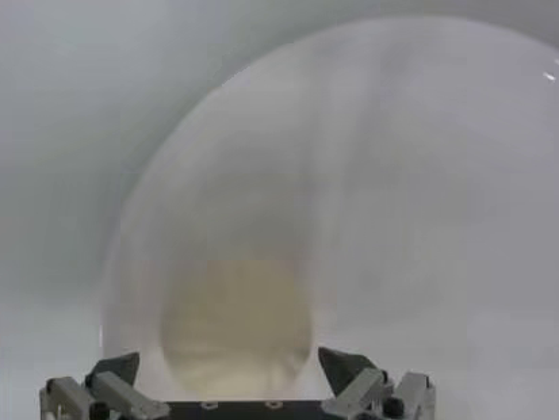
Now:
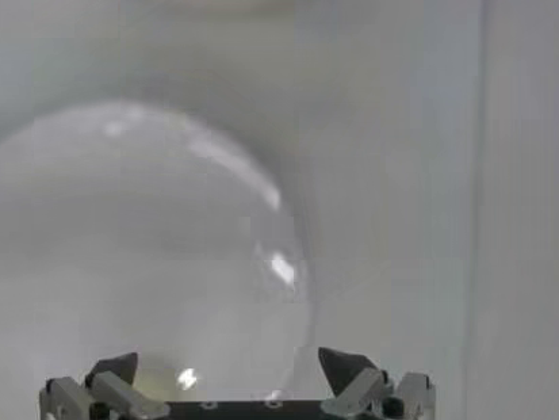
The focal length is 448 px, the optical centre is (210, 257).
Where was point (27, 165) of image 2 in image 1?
[253, 125]
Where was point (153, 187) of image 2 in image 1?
[443, 152]
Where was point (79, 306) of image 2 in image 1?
[318, 338]
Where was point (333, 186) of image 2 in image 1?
out of view
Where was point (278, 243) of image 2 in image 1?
out of view
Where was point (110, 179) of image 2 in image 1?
[375, 141]
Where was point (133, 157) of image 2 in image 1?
[415, 103]
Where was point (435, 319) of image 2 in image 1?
out of view
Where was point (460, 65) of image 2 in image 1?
out of view
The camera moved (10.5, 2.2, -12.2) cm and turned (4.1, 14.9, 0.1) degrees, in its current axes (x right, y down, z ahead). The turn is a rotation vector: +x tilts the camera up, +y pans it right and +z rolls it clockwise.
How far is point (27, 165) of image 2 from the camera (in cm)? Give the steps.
In image 1: (253, 125)
Lens distortion: small
Corrected for the turn = (253, 125) rotated by (-4.1, -14.9, -0.1) degrees = (136, 158)
Shift in x = 136 − 27 = 109 px
Pixels from centre = 136 − 210 = -74 px
Depth = (focal length × move right − pixels from centre × move ahead) ÷ shift = (448 × 10.5 − (-74) × (-12.2)) ÷ 109 = (4704 − 902.8) ÷ 109 = 3801.2 ÷ 109 = 34.9 cm
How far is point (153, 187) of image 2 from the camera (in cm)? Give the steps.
In image 1: (443, 152)
Lens distortion: small
Corrected for the turn = (443, 152) rotated by (-4.1, -14.9, -0.1) degrees = (308, 193)
Shift in x = 308 − 153 = 155 px
Pixels from centre = 308 − 210 = 98 px
Depth = (focal length × move right − pixels from centre × move ahead) ÷ shift = (448 × 10.5 − 98 × (-12.2)) ÷ 155 = (4704 − (-1195.6)) ÷ 155 = 5899.6 ÷ 155 = 38.1 cm
